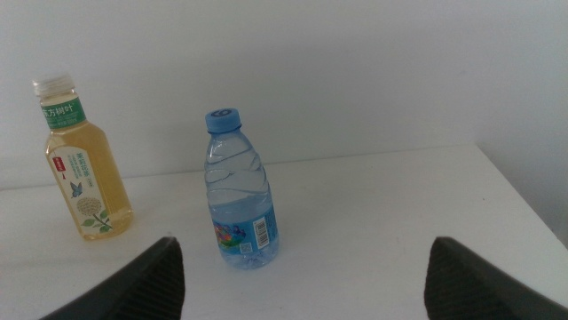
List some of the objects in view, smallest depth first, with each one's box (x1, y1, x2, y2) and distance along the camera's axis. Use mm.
- blue plastic water bottle: [205, 108, 279, 269], 383 mm
- yellow tea bottle: [34, 73, 133, 240], 464 mm

